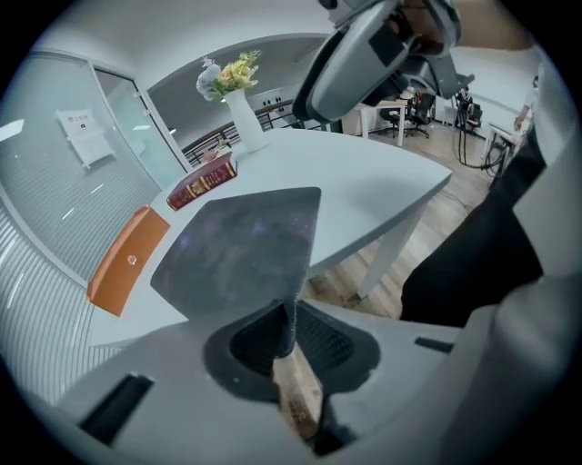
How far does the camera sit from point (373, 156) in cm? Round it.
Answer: 22 cm
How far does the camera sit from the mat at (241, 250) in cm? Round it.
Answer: 15 cm
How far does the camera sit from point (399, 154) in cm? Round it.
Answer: 20 cm
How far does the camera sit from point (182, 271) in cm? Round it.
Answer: 16 cm
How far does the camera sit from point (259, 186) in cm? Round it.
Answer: 25 cm
